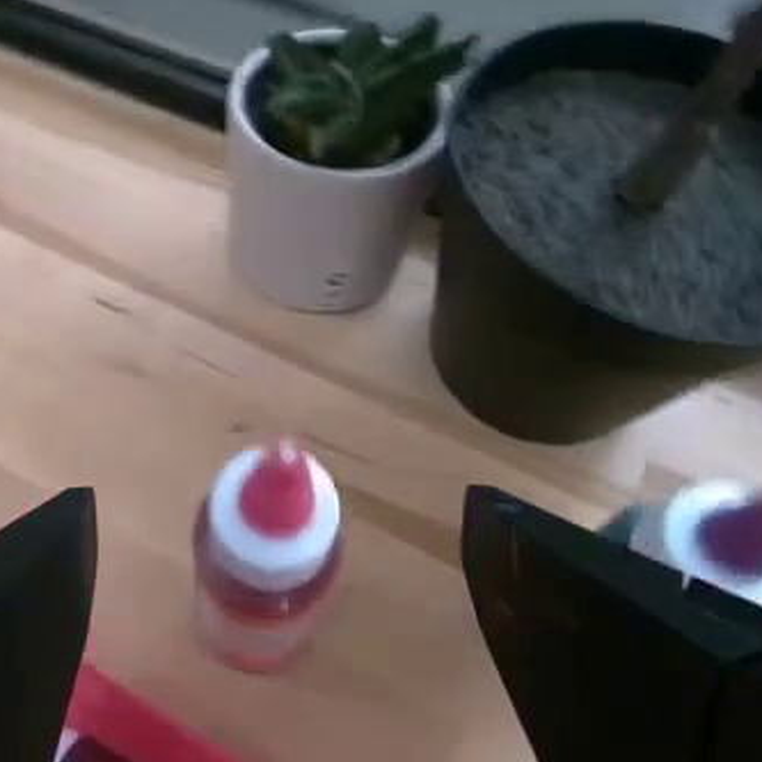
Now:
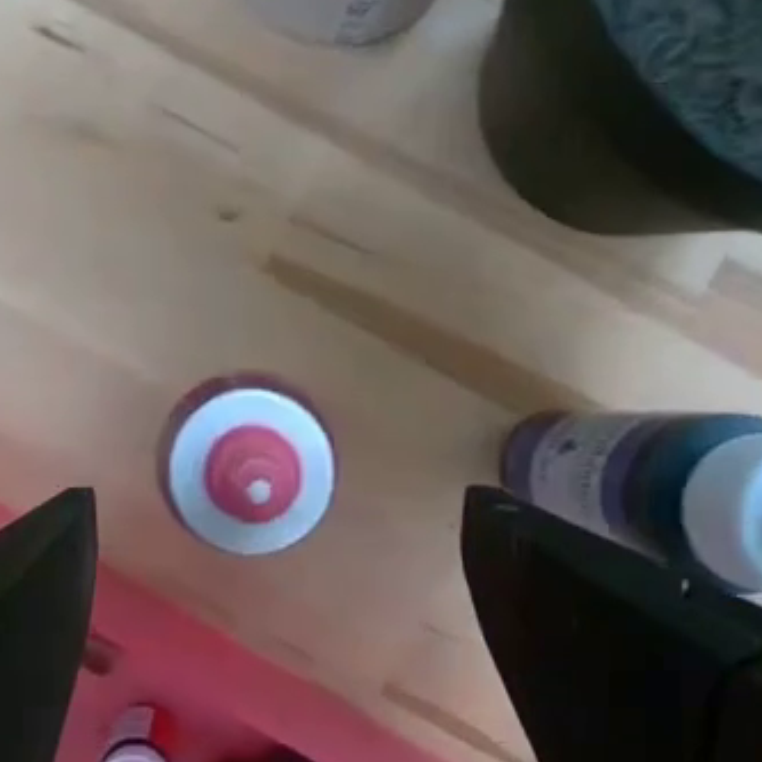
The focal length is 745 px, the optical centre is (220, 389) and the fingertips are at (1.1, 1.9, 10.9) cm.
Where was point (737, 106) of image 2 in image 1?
[600, 295]
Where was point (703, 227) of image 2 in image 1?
[624, 417]
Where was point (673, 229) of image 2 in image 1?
[603, 427]
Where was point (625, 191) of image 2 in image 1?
[553, 380]
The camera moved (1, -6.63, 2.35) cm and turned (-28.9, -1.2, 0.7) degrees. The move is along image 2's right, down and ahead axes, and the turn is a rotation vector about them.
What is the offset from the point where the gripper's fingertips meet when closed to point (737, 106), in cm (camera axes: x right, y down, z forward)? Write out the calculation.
In image 1: (600, 295)
Lens distortion: small
Without the rotation = (600, 295) rotated by (28.9, 1.2, -0.7) degrees = (707, -165)
Disparity in y = -165 - 106 = -271 px
Pixels from centre = -165 - 389 = -554 px
Depth = (focal length × move down - pixels from centre × move ahead) / disparity = (745 × (-6.63) - (-554) × 2.35) / (-271) = (-4939.35 - (-1301.9)) / (-271) = -3637.45 / (-271) = 13.4 cm
Right of the camera = (x - centre x) × depth / focal length = (737 - 220) × 13.4 / 745 = 9.3 cm
Down from the camera = (y - centre y) × depth / focal length = (106 - 389) × 13.4 / 745 = -5.1 cm
Offset = (right, down, depth) - fingertips = (9.3, -5.1, 13.4) - (1.1, 1.9, 10.9) = (8.2, -7.0, 2.5) cm
Between the fingers? no
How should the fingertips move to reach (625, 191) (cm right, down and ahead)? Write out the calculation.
In image 1: (553, 380)
Lens distortion: small
Without the rotation = (553, 380) rotated by (28.9, 1.2, -0.7) degrees = (622, -42)
Disparity in y = -42 - 191 = -233 px
Pixels from centre = -42 - 389 = -431 px
Depth = (focal length × move down - pixels from centre × move ahead) / disparity = (745 × (-6.63) - (-431) × 2.35) / (-233) = (-4939.35 - (-1012.85)) / (-233) = -3926.5 / (-233) = 16.9 cm
Right of the camera ≈ 9.3 cm
Down from the camera ≈ -4.6 cm
Offset = (right, down, depth) - fingertips = (9.3, -4.6, 16.9) - (1.1, 1.9, 10.9) = (8.2, -6.5, 6.0) cm
Between the fingers? no
